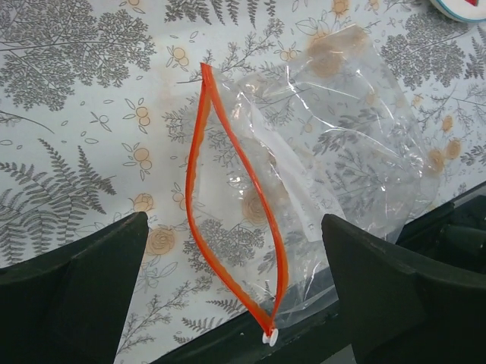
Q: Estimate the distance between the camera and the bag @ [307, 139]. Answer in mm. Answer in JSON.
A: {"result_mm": 319}
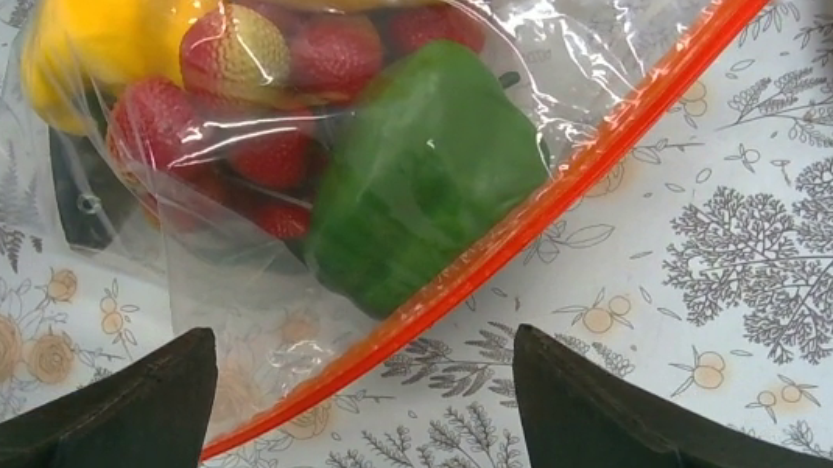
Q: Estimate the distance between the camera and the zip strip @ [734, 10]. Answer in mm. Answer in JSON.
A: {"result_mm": 175}
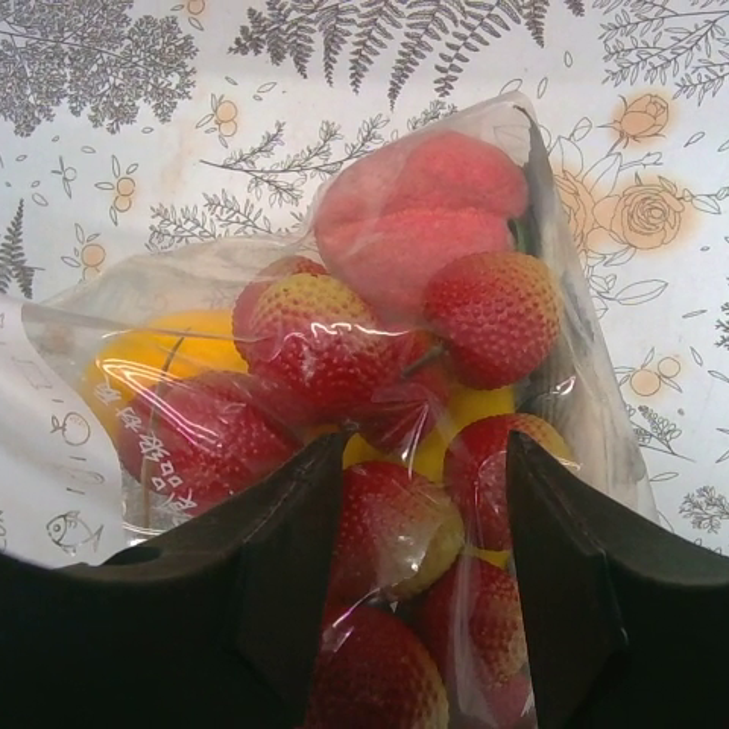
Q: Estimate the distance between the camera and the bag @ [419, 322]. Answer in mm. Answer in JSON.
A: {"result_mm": 162}
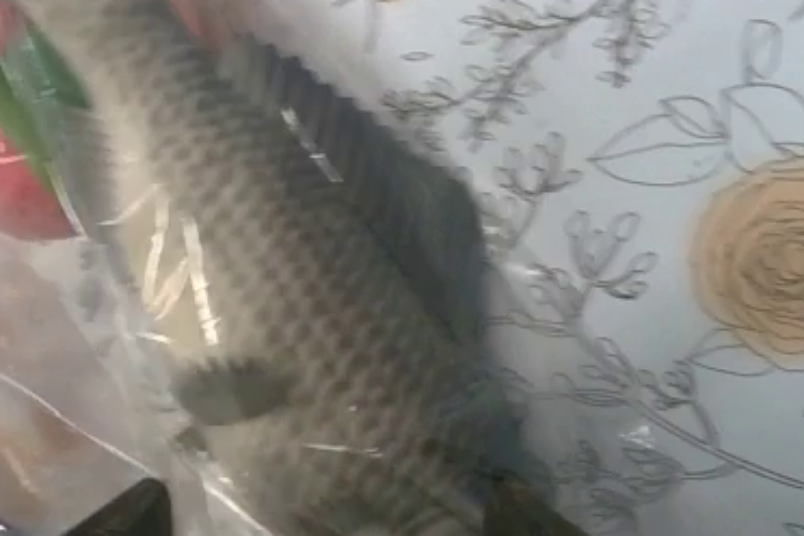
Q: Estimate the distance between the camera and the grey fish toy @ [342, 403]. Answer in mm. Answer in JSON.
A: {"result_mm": 170}
